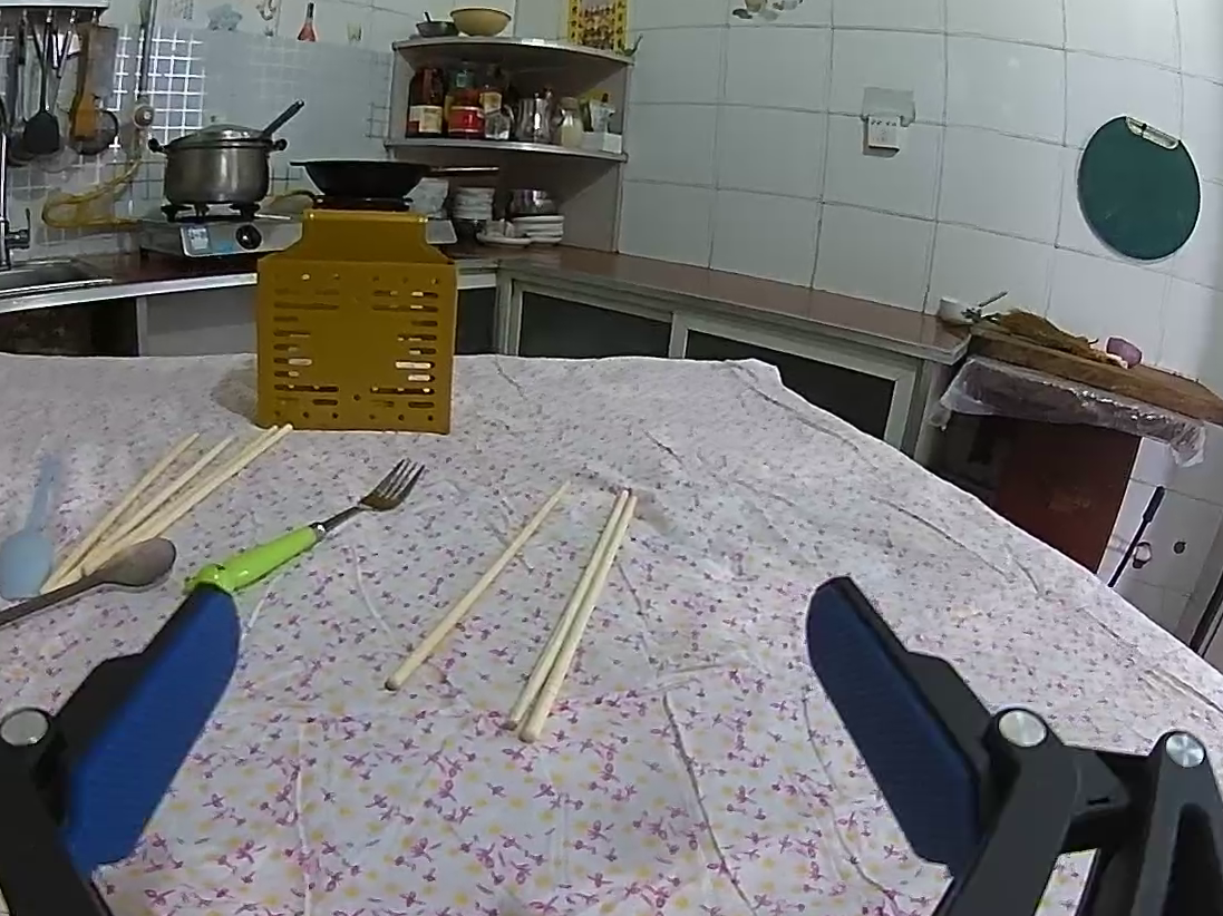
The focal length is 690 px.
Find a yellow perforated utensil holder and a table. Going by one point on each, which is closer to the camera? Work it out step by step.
Yellow perforated utensil holder: at (357, 339), depth ≈ 50.2 cm
Table: at (853, 498), depth ≈ 44.6 cm
Comparison: 44.6 < 50.2
Closer: table
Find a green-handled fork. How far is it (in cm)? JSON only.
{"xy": [307, 537], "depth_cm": 34.6}
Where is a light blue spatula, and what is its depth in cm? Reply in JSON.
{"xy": [30, 537], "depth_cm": 30.2}
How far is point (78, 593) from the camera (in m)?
0.267
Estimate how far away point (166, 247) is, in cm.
125.1
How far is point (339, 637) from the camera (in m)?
0.277
